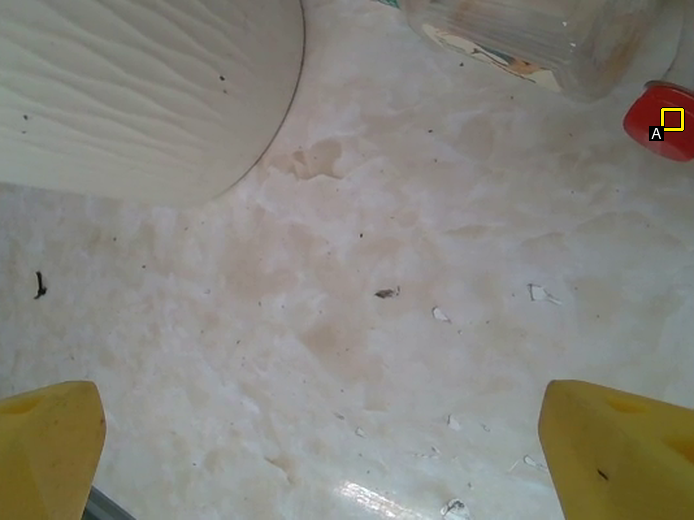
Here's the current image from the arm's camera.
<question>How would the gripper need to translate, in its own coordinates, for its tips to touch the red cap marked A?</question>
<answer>Right by 132 mm, up by 22 mm, forward by 116 mm.</answer>
